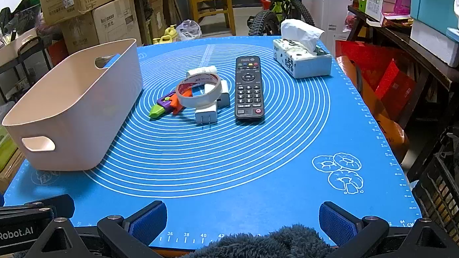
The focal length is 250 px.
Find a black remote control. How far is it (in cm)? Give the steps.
Location: (248, 80)
Opposite edges: (235, 87), (262, 87)
Span in pixels = 262 - 235 = 27 px
Actual span ~ 4.8 cm
Depth = focal length * actual span / span in pixels = 250 * 4.8 / 27 = 44.4 cm
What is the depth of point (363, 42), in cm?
119.1
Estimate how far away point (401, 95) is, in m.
0.843
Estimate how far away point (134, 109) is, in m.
0.460
